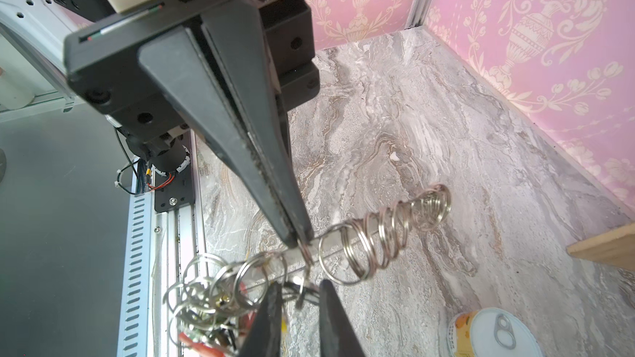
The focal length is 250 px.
Q: how far should the hand go to the side and up or down to be in front of the pull-tab can
(Unit: cm)
A: Right: 23.2 cm, then down: 22.6 cm.
Q: Along the gripper's forward direction, how far do the fingertips have left to the pull-tab can in cm?
A: 9.9 cm.
